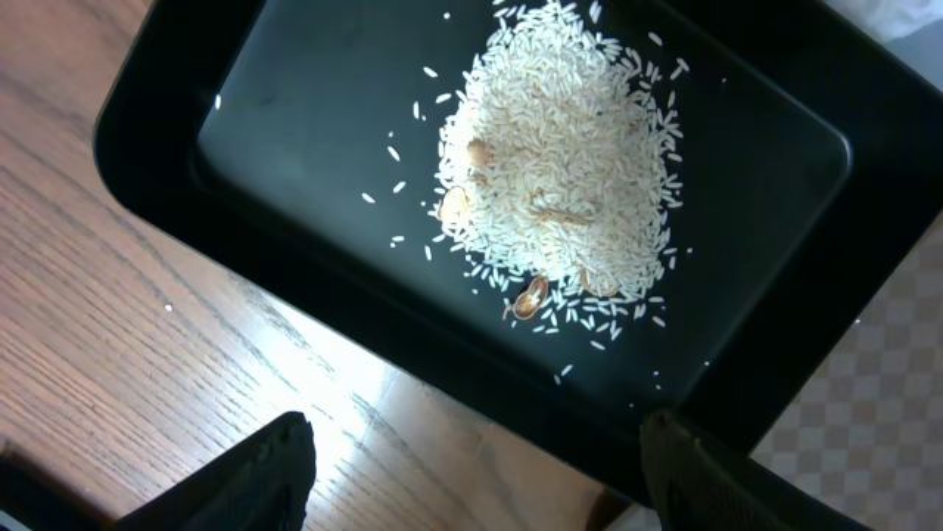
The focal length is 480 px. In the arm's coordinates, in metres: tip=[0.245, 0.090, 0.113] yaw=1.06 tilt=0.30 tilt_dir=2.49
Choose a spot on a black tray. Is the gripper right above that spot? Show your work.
Black tray: pixel (814, 118)
Where the gripper would land: (462, 299)
Error right in the picture ≈ 0.151 m
Error up in the picture ≈ 0.079 m
Picture right, in the arm's axes = (cos(yaw), sin(yaw)) = (cos(1.06), sin(1.06)) = (0.489, 0.872)
Picture up, in the arm's axes = (-sin(yaw), cos(yaw)) = (-0.872, 0.489)
Move = error right × picture right + error up × picture up = 0.151 × (0.489, 0.872) + 0.079 × (-0.872, 0.489) = (0.005, 0.170) m
Target = tip + move = (0.245, 0.090) + (0.005, 0.170) = (0.250, 0.260) m
Length of the move = √(0.005² + 0.170²) = 0.170 m
Lined up (within 0.02 m)? 0.170 ≥ 0.02, so no
